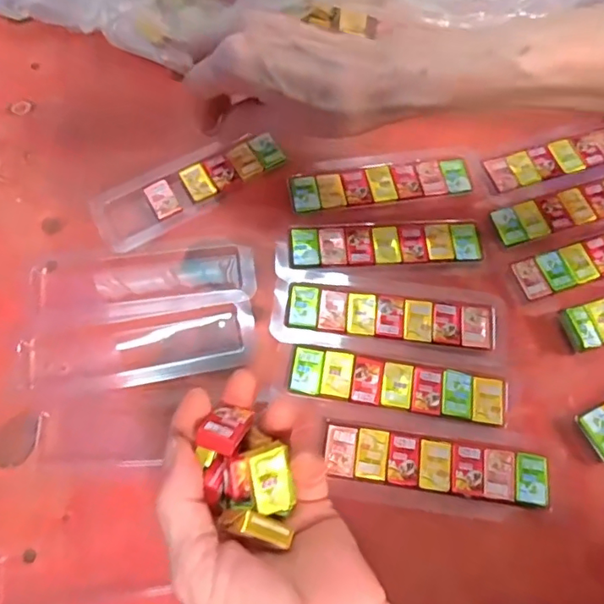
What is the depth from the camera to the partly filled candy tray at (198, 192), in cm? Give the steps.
Edges: (98, 231), (276, 142)
Physical size parallel to the image plane: about 12.9 cm
Apparent size = sqrt((276 - 98)^2 + (231 - 142)^2) = 199 px
Focal length: about 520 px
Distance = focal length * physical size / apparent size = 520 * 12.9 / 199 = 33.7 cm
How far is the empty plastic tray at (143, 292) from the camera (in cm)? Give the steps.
Edges: (34, 295), (255, 272)
Physical size parallel to the image plane: about 13.5 cm
Apparent size = sqrt((255 - 34)^2 + (295 - 272)^2) = 222 px
Distance = focal length * physical size / apparent size = 520 * 13.5 / 222 = 31.6 cm
